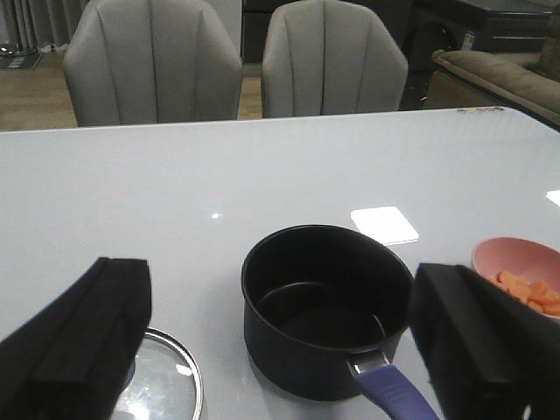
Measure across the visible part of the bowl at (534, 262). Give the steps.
True size ≈ 4.7 cm
Edge pixels: (515, 275), (521, 239)
Size in pixels = √((521 − 515)² + (275 − 239)²) = 36 px
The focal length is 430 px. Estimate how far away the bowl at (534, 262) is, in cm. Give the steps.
Distance = focal length × true size ÷ size in pixels = 430 × 4.7 ÷ 36 = 56.1 cm
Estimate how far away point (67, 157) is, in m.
0.74
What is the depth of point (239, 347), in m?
0.45
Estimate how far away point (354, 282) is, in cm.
49.0
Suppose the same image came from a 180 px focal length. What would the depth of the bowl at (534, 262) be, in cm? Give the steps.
Distance = focal length × true size ÷ size in pixels = 180 × 4.7 ÷ 36 = 23.5 cm
